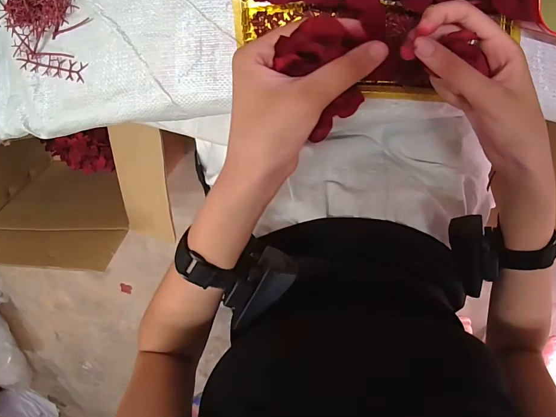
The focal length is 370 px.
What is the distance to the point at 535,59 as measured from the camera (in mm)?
276

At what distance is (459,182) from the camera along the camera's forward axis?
35.7 cm

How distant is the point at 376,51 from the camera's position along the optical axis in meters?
0.20

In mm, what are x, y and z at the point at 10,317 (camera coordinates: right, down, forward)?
(-1354, 493, 1444)

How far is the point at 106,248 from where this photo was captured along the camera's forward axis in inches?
25.91

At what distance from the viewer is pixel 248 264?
27.5 cm

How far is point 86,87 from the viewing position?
32.9 cm

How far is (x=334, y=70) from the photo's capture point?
0.20m

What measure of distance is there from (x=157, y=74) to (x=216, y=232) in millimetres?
175

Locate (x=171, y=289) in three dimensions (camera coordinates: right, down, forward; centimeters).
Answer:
(-9.1, 6.7, 29.9)

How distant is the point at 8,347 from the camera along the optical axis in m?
1.37

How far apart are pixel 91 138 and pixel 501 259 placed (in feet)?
3.10

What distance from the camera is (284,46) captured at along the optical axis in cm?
20.7

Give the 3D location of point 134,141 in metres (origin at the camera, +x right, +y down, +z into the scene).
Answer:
(-0.239, -0.118, 0.583)
